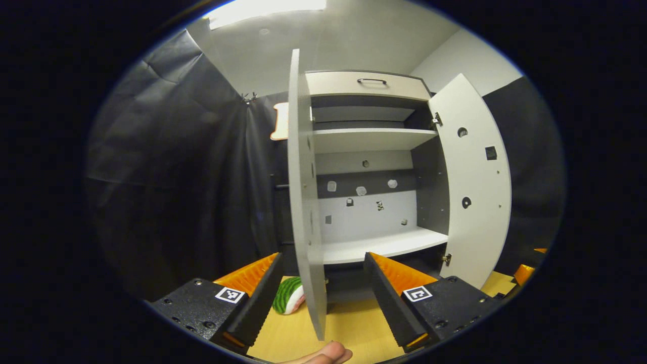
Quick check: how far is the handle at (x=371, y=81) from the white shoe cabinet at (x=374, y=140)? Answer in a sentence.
The actual distance between the handle at (x=371, y=81) and the white shoe cabinet at (x=374, y=140) is close to 9.1 centimetres.
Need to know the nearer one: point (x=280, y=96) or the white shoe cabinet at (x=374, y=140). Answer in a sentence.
Of point (x=280, y=96) and the white shoe cabinet at (x=374, y=140), the lower depth value goes to the white shoe cabinet at (x=374, y=140).
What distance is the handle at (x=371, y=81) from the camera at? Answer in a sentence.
The z-distance from the camera to the handle at (x=371, y=81) is 15.7 centimetres.
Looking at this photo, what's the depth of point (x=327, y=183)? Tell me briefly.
Point (x=327, y=183) has a depth from the camera of 24.5 centimetres.
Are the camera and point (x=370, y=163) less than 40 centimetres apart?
Yes
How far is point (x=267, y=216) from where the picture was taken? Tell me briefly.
The camera is separated from point (x=267, y=216) by 30.5 centimetres.
